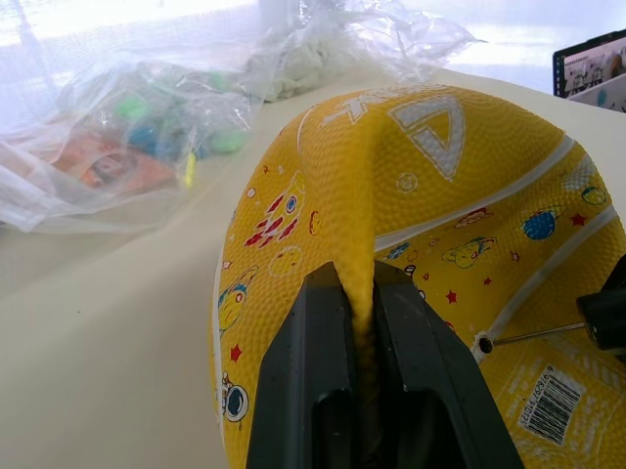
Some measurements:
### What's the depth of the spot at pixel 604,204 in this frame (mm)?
149 millimeters.

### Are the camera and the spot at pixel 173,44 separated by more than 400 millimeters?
Yep.

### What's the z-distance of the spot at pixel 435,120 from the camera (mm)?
104 millimeters.

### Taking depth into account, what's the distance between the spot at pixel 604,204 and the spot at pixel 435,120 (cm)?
9.5 centimeters.

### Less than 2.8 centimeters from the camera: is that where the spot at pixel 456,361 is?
Nope.

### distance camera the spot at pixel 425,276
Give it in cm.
14.1 centimeters.

